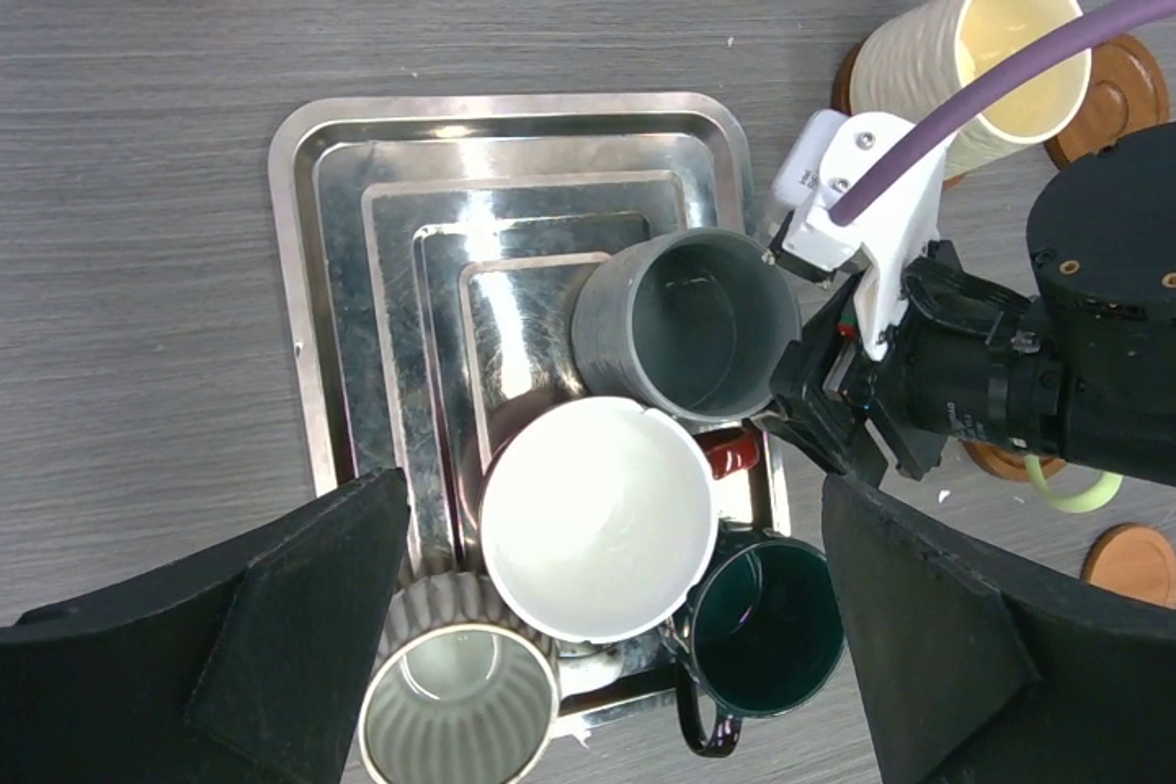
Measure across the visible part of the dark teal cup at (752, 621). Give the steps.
Actual span ≈ 9.3 cm
Endpoints: (739, 532), (767, 716)
Apparent span = sqrt((767 - 739)^2 + (716 - 532)^2) = 186 px
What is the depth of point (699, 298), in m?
0.39
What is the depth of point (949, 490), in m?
0.48
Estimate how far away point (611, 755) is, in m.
0.41
